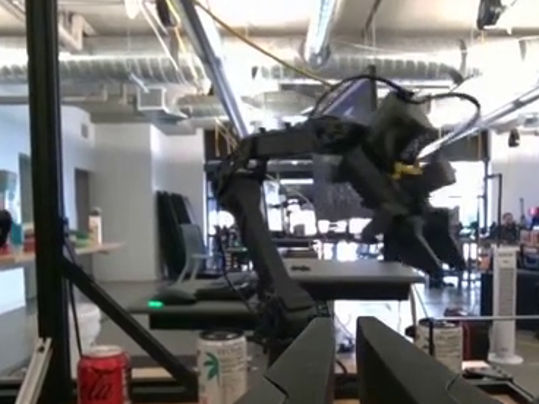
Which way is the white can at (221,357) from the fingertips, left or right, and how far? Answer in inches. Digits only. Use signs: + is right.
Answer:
-4
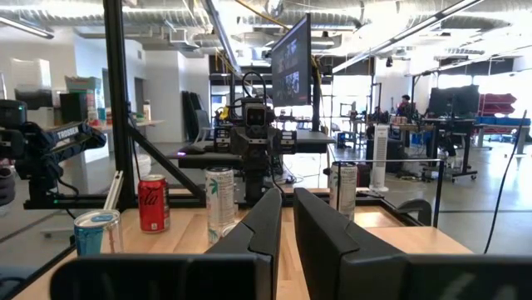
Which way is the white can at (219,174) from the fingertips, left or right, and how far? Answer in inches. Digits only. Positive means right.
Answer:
-4
